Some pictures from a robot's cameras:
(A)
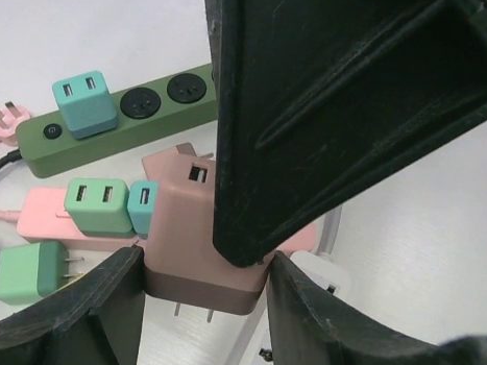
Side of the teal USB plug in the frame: left.
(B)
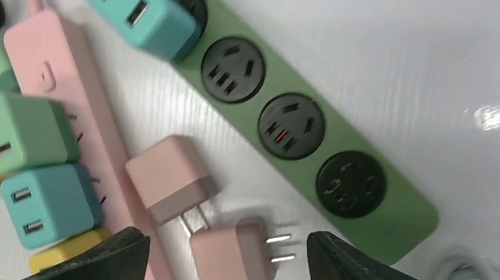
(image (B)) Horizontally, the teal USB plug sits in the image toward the left.
